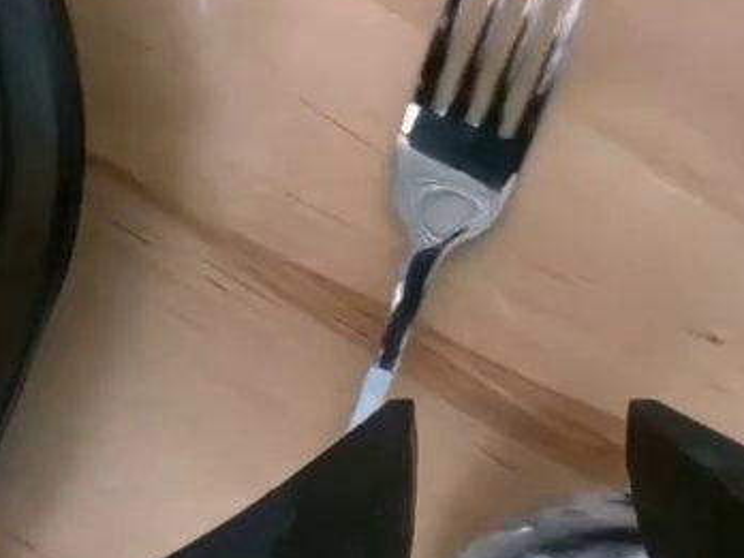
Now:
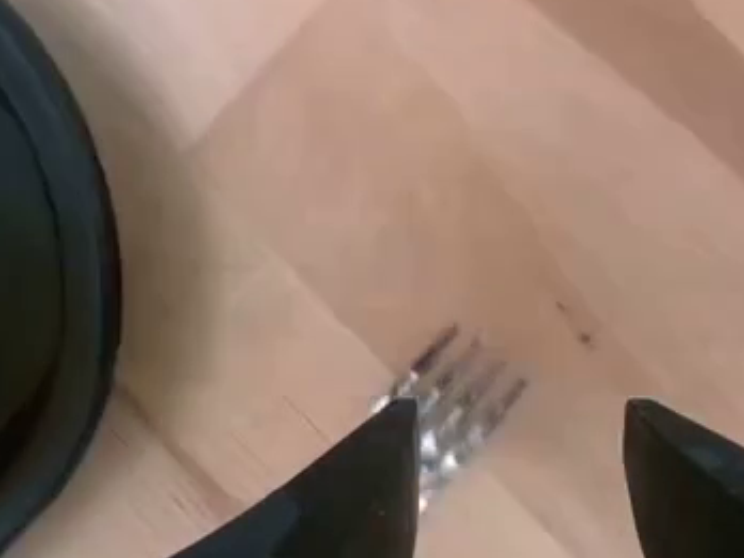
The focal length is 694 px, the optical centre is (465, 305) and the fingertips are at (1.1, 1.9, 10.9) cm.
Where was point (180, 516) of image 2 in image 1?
[228, 303]
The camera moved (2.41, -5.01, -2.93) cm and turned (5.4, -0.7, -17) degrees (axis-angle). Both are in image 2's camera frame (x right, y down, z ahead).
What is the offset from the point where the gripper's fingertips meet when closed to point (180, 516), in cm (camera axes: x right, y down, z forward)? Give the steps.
Match in image 1: (228, 303)
Lens distortion: small
Without the rotation = (228, 303) rotated by (-5.4, 0.7, 17) degrees = (239, 300)
Disparity in y = 300 - 516 = -216 px
Pixels from centre = 300 - 305 = -5 px
Depth = (focal length * move down - pixels from centre * move ahead) / disparity = (694 * (-5.01) - (-5) * (-2.93)) / (-216) = (-3476.94 - 14.65) / (-216) = -3491.59 / (-216) = 16.2 cm
Right of the camera = (x - centre x) * depth / focal length = (180 - 465) * 16.2 / 694 = -6.7 cm
Down from the camera = (y - centre y) * depth / focal length = (516 - 305) * 16.2 / 694 = 4.9 cm
Offset = (right, down, depth) - fingertips = (-6.7, 4.9, 16.2) - (1.1, 1.9, 10.9) = (-7.8, 3.0, 5.3) cm
Between the fingers? no
